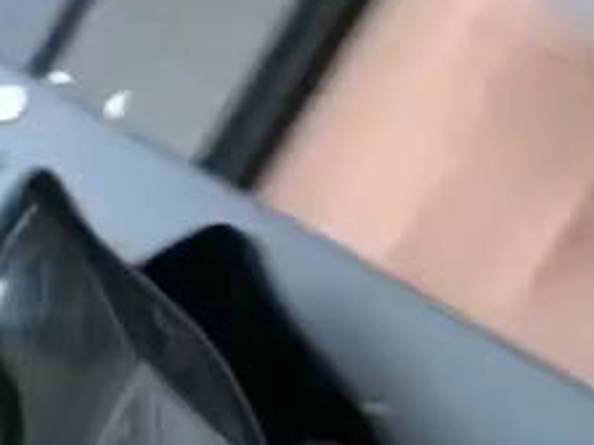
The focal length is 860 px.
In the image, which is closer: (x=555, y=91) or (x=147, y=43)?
(x=555, y=91)

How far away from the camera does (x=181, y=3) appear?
61.58 inches

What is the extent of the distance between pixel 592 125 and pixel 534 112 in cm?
2.0

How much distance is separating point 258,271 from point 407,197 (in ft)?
0.629

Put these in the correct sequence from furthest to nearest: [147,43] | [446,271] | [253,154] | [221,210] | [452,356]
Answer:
[147,43]
[253,154]
[446,271]
[221,210]
[452,356]

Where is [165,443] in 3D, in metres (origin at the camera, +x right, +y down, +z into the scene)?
(-0.018, 0.031, 0.117)

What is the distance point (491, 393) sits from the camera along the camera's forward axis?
0.139 metres

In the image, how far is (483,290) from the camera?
0.303 meters

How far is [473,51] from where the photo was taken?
1.095 feet

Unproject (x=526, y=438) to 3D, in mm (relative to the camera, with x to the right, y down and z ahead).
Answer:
(35, 34, 135)

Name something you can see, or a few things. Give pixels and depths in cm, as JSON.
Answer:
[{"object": "glossy black plate", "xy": [46, 433], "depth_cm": 12.9}]

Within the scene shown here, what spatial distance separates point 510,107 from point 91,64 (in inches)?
55.27

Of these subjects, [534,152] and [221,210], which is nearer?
[221,210]

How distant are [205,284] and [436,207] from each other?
0.195 m

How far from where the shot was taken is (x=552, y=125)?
1.023 feet

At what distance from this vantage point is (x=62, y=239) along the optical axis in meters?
0.133

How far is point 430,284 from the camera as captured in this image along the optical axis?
1.021ft

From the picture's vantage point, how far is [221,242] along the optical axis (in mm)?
142
